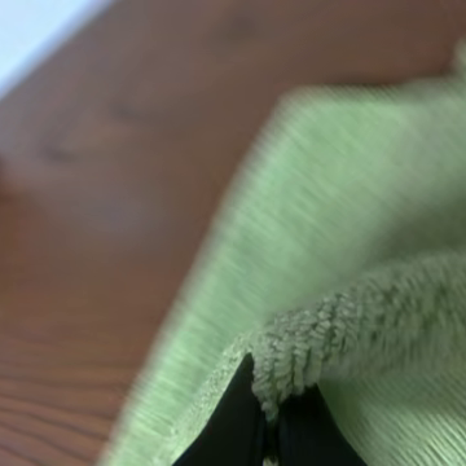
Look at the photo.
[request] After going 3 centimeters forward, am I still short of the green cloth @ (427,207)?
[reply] Yes.
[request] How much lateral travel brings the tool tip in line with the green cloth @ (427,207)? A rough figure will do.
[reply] Right by 2 inches.
